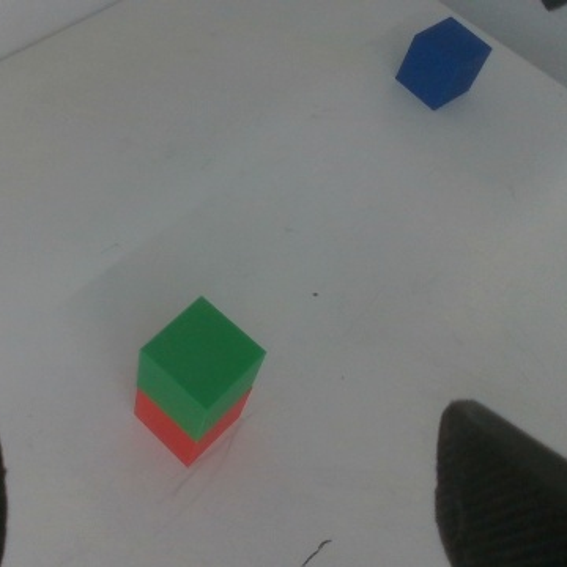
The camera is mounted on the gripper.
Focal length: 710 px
1. Am I, at my fingertips, closer than 10 cm to the green cube? Reply YES or NO.
NO
